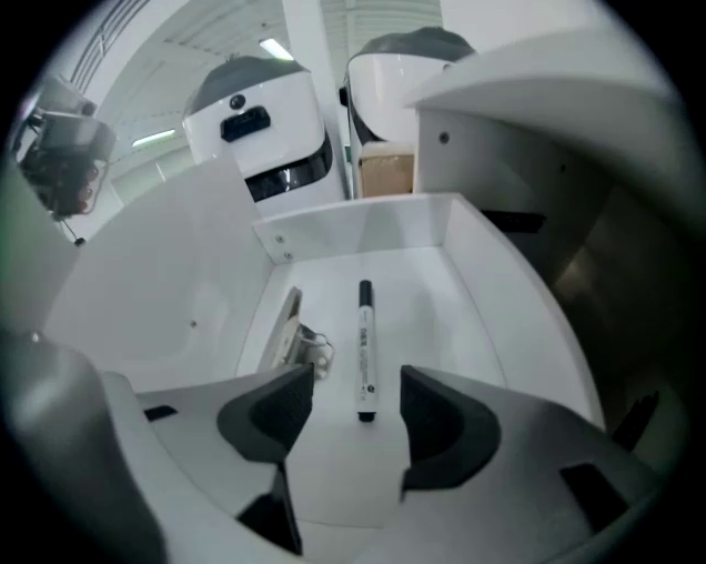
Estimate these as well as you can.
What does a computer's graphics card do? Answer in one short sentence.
It produces the images shown on the screen.
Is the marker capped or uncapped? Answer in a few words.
It is capped.
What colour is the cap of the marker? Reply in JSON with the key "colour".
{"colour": "black"}
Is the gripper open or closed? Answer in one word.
Open
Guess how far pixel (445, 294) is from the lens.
18.7 centimeters.
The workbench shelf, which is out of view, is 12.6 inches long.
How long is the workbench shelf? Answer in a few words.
12.6 inches
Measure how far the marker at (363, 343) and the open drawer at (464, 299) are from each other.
13.2 centimeters.
